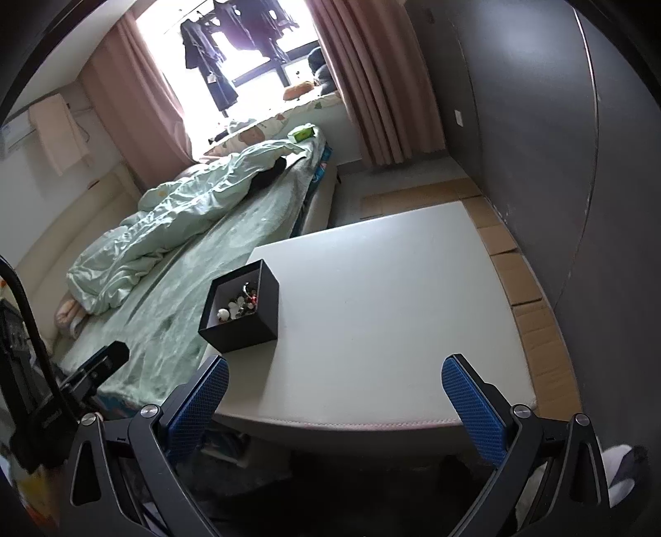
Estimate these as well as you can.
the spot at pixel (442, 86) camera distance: 1015 millimeters.
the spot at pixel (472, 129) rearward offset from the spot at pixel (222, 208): 117 millimeters.
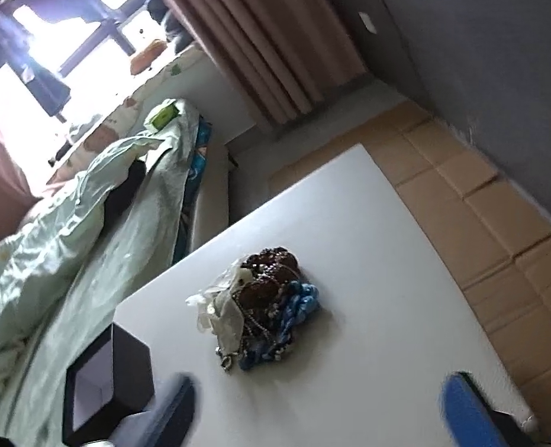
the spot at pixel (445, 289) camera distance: 221 millimeters.
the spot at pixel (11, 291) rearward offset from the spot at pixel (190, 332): 493 millimeters.
